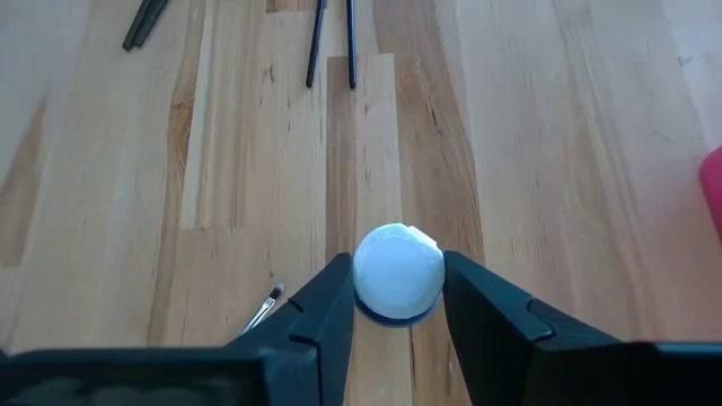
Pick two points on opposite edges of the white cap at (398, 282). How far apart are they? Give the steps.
Physical size ≈ 2.6 cm
Edge pixels: (398, 223), (398, 319)
Apparent size = 319 - 223 = 96 px
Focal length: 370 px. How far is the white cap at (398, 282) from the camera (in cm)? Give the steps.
Depth = focal length · physical size / apparent size = 370 · 2.6 / 96 = 10.0 cm
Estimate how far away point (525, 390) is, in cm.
6.0
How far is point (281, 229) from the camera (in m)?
0.211
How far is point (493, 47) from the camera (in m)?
0.236
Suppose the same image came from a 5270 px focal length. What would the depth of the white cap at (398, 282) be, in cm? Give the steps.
Depth = focal length · physical size / apparent size = 5270 · 2.6 / 96 = 142.7 cm
